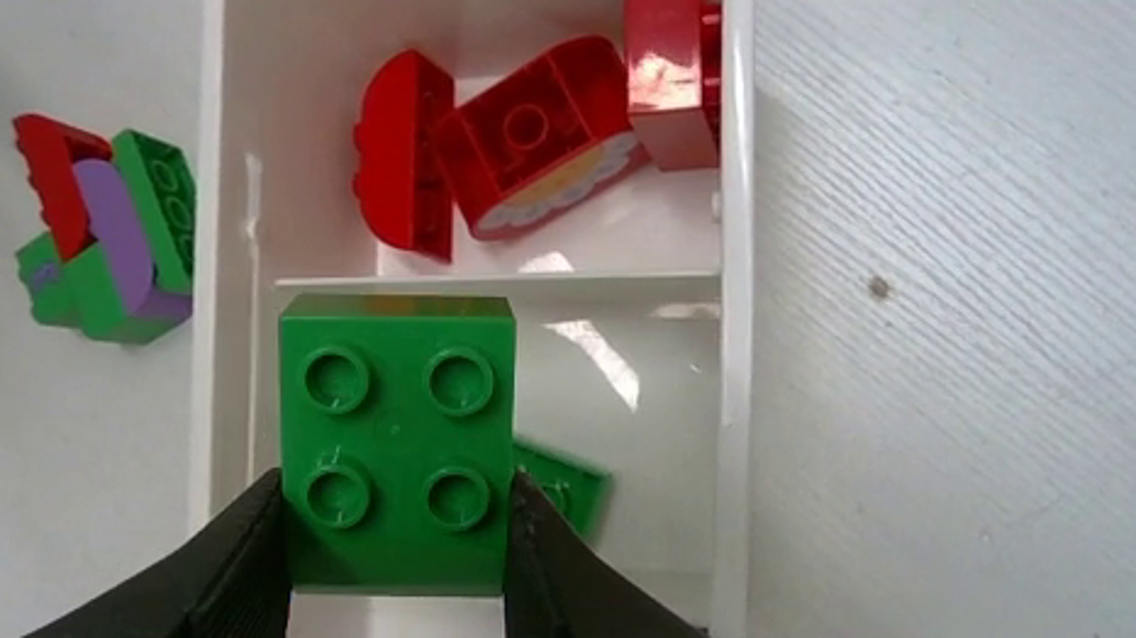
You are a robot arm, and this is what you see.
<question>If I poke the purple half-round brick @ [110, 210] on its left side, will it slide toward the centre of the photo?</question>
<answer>yes</answer>
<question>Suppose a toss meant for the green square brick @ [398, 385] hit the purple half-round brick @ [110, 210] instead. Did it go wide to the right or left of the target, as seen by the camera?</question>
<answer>left</answer>
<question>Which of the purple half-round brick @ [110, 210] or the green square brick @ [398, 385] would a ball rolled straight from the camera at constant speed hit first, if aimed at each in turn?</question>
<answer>the green square brick</answer>
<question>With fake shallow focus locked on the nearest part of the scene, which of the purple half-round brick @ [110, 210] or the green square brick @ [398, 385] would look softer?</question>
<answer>the purple half-round brick</answer>
